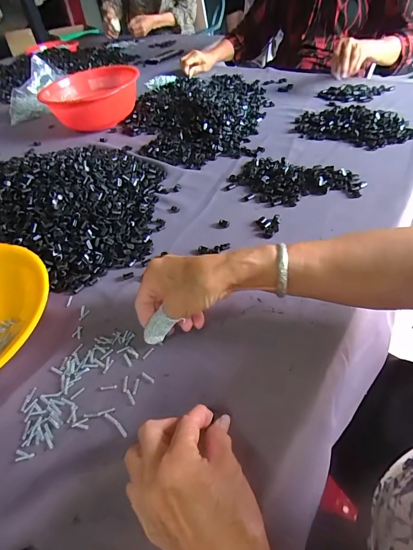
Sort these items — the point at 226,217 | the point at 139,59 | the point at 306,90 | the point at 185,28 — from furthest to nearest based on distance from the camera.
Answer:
the point at 185,28 → the point at 139,59 → the point at 306,90 → the point at 226,217

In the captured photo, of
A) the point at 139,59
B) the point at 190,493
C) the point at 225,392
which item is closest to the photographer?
the point at 190,493

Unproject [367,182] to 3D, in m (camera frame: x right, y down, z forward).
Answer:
(0.265, -0.153, 0.548)

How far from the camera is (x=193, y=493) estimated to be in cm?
21.6

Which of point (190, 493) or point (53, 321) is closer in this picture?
point (190, 493)

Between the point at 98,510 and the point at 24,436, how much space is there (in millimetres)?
102

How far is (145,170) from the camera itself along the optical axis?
24.22 inches

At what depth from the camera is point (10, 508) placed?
0.896 feet

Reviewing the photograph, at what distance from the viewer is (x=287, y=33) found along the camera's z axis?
101.0 centimetres

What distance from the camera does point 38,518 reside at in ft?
0.869

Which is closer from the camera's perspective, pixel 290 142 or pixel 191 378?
pixel 191 378

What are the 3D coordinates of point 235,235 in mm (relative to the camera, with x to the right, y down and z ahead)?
(43, -58, 488)

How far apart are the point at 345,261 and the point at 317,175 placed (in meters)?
0.309

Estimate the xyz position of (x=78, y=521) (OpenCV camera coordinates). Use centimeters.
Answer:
(-10.0, 19.3, 26.2)

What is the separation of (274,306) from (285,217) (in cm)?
17.2

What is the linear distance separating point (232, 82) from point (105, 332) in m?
0.851

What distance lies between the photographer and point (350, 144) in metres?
0.641

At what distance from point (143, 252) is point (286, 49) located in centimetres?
94.7

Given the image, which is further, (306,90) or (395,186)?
(306,90)

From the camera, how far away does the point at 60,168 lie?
1.721 ft

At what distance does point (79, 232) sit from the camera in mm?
476

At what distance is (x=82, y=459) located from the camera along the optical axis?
293mm

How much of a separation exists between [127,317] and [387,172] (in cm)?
49.6
